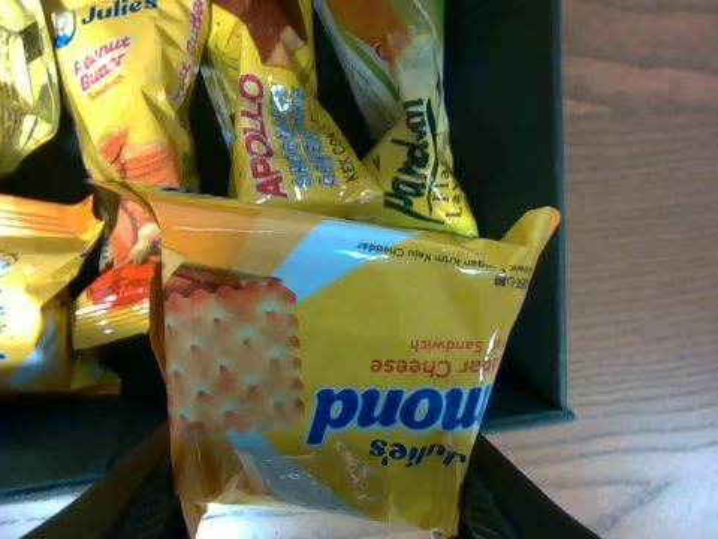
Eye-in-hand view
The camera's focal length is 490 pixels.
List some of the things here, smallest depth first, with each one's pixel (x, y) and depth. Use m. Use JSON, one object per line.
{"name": "yellow snack packet", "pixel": [129, 69], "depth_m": 0.138}
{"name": "yellow snack packet", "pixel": [389, 51], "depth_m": 0.156}

